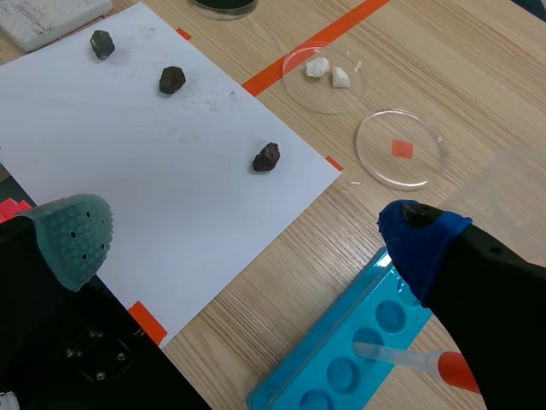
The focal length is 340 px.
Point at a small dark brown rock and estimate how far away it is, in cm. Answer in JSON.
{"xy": [173, 79], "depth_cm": 31.6}
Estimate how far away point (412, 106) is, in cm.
36.0
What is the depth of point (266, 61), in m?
0.359
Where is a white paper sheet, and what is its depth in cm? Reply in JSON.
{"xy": [90, 127], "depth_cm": 30.1}
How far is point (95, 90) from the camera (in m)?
0.318
